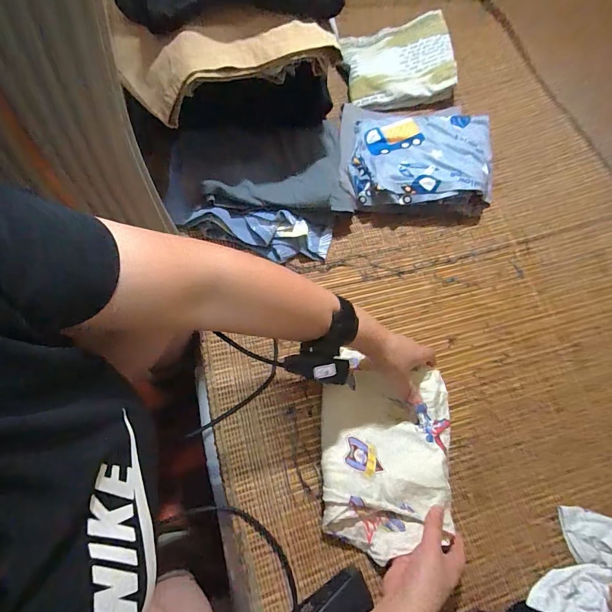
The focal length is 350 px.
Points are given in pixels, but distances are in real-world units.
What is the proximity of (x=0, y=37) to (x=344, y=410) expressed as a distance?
0.458 meters

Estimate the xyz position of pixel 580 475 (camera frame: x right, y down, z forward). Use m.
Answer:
(0.378, 0.234, 0.480)

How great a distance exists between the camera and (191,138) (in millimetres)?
575

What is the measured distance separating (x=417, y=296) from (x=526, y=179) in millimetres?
312

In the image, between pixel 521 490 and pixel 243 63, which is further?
pixel 521 490

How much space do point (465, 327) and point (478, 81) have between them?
1.700 ft

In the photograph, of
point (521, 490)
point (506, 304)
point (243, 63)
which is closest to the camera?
point (243, 63)

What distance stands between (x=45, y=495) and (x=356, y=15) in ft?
3.045

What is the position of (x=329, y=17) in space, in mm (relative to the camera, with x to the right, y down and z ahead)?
(30, -370, 447)

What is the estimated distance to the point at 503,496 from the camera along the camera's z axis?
46.9cm

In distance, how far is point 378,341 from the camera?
0.403 meters

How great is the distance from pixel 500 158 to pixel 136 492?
0.739 m

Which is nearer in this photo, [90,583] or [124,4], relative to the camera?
[90,583]

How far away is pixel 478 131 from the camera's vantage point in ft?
1.951

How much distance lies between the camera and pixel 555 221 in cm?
59.7

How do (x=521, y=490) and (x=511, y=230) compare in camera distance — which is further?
(x=511, y=230)

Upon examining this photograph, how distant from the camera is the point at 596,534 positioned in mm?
445

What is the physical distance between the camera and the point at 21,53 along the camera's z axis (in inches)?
8.74

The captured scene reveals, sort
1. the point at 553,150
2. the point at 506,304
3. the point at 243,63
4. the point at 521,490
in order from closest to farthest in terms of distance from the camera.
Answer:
the point at 243,63, the point at 521,490, the point at 506,304, the point at 553,150

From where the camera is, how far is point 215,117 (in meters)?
0.582

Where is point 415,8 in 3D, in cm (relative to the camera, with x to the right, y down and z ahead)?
(23.9, -64.9, 75.9)

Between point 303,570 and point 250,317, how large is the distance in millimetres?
306

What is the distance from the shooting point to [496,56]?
2.360 ft
